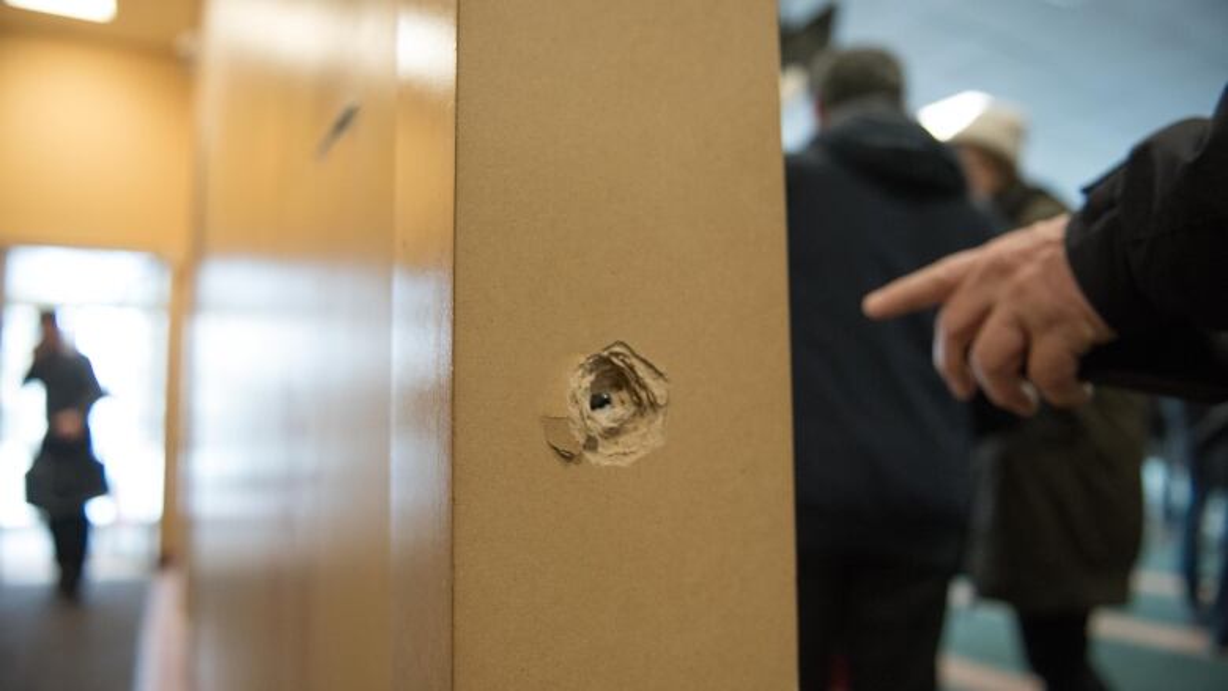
What does the dark coat seen at [865, 362] measure lengthwise? [feet] Roughly is fine. Answer: close to 3ft
Does the white knit hat seen at [995, 131] measure wider than 1.2ft across? Answer yes or no. Answer: No.
What's the length of the vector from the dark coat seen at [865, 362] to the white knit hat seen at [995, 131]? [feet] Roughly is fine. Answer: approx 3ft
For the white knit hat seen at [995, 131] and the jacket hood seen at [895, 153], which is farther from the camera? Answer: The more distant is the white knit hat.
